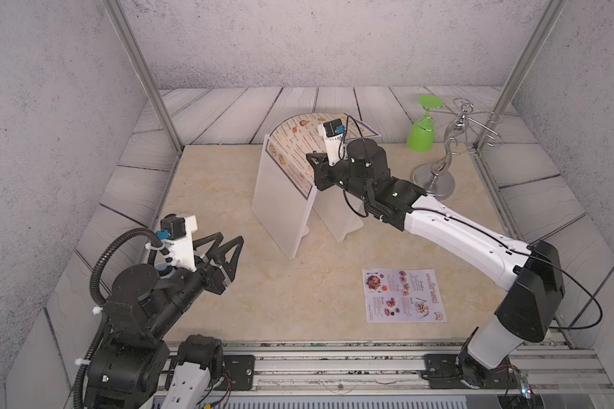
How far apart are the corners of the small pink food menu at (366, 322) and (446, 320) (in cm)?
20.8
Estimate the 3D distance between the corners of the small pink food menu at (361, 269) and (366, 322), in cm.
13.8
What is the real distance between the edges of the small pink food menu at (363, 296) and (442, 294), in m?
0.213
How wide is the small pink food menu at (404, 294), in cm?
14.3
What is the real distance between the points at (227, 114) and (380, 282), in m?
0.766
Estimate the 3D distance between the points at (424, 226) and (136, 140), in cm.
88.1
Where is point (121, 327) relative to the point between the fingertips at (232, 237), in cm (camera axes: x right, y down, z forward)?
-10.0, 7.8, -18.9
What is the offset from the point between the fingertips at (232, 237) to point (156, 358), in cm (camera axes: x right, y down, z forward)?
-5.7, 12.3, -18.4
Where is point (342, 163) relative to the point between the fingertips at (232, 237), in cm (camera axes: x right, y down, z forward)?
21.7, -14.5, 5.1
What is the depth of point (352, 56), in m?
0.999
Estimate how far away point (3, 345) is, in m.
0.562
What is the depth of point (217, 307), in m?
0.853
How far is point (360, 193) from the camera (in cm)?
61.1
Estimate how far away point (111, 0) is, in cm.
84.0
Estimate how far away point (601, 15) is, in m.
0.744
